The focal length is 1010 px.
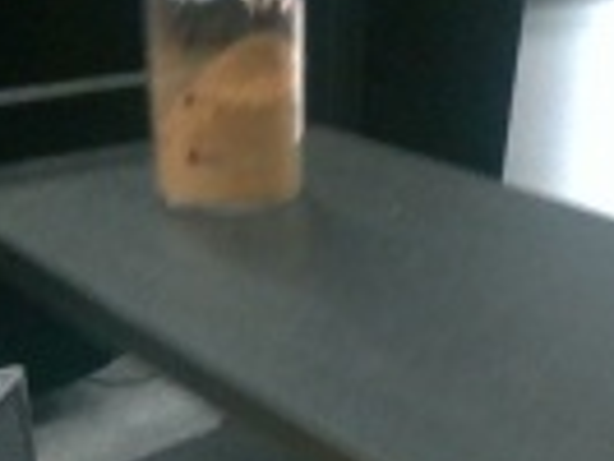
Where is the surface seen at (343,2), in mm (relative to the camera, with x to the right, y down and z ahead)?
(66, -369, 1694)

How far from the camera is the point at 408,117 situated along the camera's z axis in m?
1.73

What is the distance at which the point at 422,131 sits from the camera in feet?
5.67

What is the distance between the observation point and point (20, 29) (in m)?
1.47

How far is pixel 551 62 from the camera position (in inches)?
73.05

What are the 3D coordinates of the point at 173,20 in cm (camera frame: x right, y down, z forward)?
(-5.9, -9.4, 47.8)

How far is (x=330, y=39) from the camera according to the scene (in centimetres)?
170.5

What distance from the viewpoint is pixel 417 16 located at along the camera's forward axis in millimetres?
1671

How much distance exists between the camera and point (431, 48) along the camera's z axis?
1677mm

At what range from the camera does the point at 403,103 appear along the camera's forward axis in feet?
5.66

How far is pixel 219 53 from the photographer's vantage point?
18.62 inches
